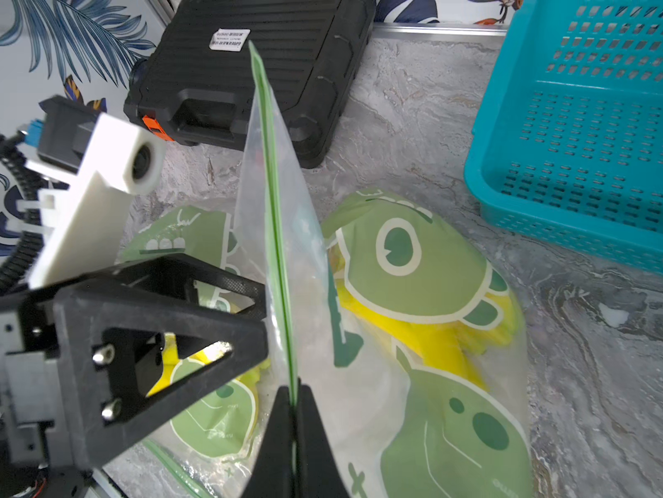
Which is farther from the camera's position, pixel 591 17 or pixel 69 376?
pixel 591 17

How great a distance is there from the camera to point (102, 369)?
0.102 m

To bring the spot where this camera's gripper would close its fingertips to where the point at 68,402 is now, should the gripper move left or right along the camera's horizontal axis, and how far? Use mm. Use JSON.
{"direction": "left", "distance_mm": 87}

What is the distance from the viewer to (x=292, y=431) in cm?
7.3

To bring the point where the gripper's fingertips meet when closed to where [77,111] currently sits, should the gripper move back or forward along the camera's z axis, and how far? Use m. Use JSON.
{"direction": "forward", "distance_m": 0.022}

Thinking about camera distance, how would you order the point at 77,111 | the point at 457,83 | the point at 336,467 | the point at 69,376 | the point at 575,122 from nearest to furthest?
the point at 336,467 < the point at 69,376 < the point at 77,111 < the point at 575,122 < the point at 457,83

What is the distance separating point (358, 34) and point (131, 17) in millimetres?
540

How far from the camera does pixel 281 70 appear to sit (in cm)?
37.9

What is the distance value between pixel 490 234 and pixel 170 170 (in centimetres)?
49.4

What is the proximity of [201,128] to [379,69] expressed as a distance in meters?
0.296

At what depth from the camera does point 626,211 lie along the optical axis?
332 mm

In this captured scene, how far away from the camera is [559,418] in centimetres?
28.7

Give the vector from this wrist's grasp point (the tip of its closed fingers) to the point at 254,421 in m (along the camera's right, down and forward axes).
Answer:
(-0.073, 0.124, 0.201)

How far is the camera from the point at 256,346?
0.395 ft

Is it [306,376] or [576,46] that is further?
[576,46]

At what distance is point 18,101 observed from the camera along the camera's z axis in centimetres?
43.3

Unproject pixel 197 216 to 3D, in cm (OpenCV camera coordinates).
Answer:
(-14.5, -3.2, 28.2)

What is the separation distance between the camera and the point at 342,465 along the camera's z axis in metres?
0.204

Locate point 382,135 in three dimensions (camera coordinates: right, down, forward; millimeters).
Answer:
(70, -153, 411)

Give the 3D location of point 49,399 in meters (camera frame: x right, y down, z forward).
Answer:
(-0.111, 0.055, 0.097)

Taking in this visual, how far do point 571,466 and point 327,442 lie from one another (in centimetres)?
32.0

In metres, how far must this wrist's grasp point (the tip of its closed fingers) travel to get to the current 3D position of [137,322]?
0.073

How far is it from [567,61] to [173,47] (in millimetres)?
568

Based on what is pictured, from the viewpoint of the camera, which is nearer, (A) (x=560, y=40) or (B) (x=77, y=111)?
(B) (x=77, y=111)

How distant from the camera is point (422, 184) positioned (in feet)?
1.243

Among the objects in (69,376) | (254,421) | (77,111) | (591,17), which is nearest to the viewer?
(69,376)

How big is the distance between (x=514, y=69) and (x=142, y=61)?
736 millimetres
